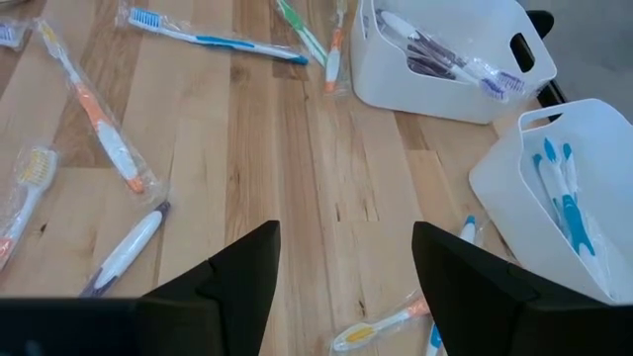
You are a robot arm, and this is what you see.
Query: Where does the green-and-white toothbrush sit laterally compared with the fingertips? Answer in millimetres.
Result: left: 8 millimeters
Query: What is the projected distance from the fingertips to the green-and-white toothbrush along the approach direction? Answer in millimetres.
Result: 301 millimeters
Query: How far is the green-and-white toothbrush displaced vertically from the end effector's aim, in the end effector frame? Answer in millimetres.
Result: up: 64 millimeters
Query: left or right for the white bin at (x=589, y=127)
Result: right
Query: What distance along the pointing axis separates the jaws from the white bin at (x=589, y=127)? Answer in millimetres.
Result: 222 millimeters
